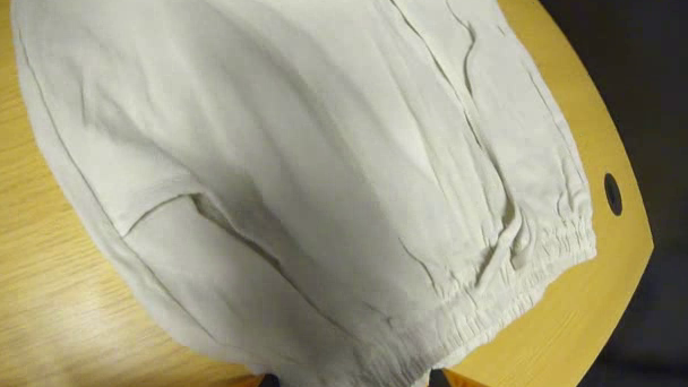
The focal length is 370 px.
Which is nearest the camera out of the surface at (576, 232) and the surface at (228, 126)? the surface at (228, 126)
Can you tell how far the surface at (142, 77) is from the camera? 129 millimeters
How much farther from the camera is the surface at (478, 211) than the surface at (226, 261)? 59 millimeters
need distance the surface at (226, 261) to the surface at (228, 126) 62 millimeters
